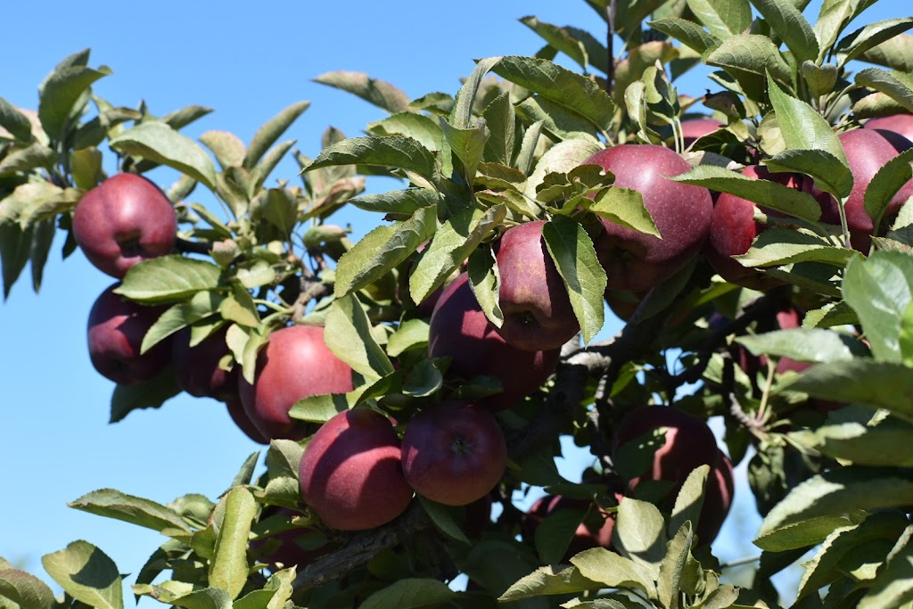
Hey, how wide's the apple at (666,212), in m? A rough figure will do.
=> 0.08 m
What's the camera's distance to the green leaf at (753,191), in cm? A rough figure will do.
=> 79 cm
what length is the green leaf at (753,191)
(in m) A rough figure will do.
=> 0.08 m
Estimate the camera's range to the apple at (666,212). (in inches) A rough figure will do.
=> 34 in
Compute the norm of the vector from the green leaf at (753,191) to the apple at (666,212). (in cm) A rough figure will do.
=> 8 cm
